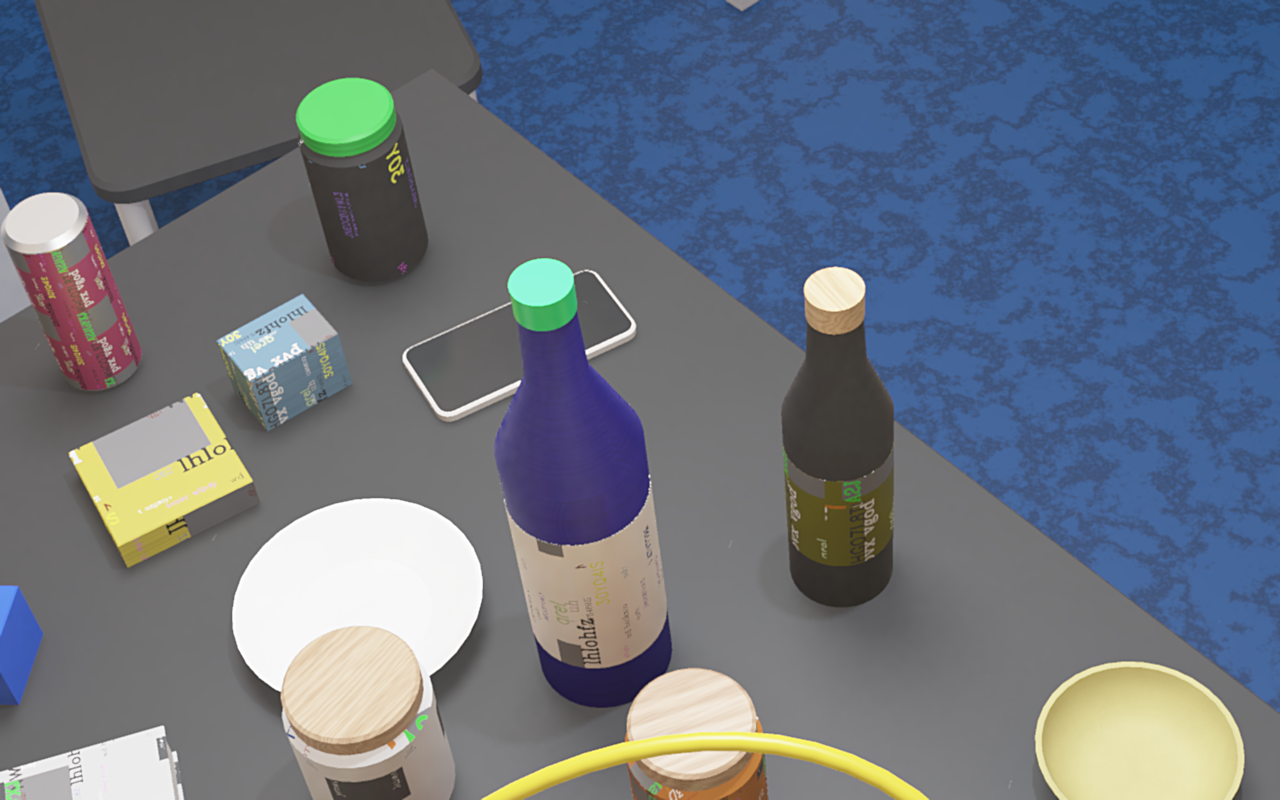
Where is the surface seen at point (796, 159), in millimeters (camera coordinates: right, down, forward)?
(211, -324, 2786)

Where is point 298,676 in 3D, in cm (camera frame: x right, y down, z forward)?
(-17.5, 14.2, 105.9)

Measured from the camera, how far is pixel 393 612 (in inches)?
47.39

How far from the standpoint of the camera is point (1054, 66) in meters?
2.87

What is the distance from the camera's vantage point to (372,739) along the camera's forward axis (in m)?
1.03

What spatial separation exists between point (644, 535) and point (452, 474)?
0.789 ft

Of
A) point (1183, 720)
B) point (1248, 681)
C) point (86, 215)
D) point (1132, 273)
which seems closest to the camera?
point (1183, 720)

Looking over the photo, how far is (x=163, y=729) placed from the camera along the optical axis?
3.726 ft

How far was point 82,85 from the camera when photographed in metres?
2.29

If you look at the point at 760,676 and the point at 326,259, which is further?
the point at 326,259

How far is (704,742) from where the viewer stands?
0.92 meters

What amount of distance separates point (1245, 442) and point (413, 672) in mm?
1579

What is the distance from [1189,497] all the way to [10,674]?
1.54 metres

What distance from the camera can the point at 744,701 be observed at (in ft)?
3.30

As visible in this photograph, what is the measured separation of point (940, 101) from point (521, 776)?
187.9 centimetres

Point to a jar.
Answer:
(362, 179)

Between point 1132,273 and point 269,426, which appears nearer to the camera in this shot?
point 269,426

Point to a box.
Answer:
(164, 479)

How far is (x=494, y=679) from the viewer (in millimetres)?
1172
